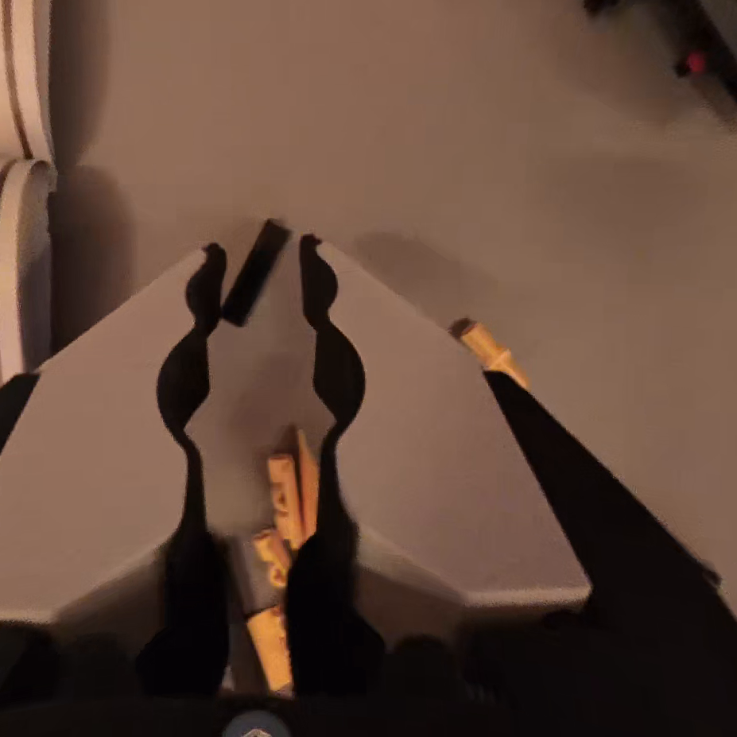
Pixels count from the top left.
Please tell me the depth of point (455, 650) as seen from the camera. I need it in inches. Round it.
3 inches or so.
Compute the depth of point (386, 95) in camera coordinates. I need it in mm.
187 millimetres or so.
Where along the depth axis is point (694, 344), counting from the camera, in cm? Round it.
Looks like 22 centimetres.
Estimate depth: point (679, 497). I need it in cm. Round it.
That's 23 centimetres.
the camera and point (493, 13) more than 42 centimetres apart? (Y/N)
N
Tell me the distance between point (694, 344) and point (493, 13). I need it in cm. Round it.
12 centimetres
